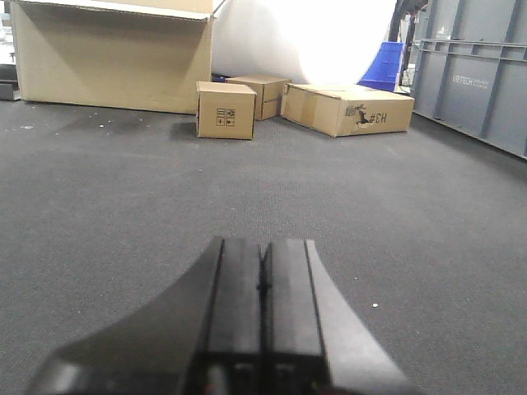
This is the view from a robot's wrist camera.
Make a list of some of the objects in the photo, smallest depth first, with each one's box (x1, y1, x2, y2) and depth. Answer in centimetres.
- brown cardboard box: [197, 81, 256, 140]; 79.5 cm
- brown cardboard box: [281, 84, 413, 137]; 90.3 cm
- brown cardboard box: [12, 0, 212, 114]; 95.8 cm
- gray plastic crate: [412, 0, 527, 158]; 99.9 cm
- brown cardboard box: [226, 75, 291, 120]; 100.8 cm
- large white cylinder: [212, 0, 396, 84]; 104.6 cm
- blue plastic bin: [358, 41, 404, 91]; 154.6 cm

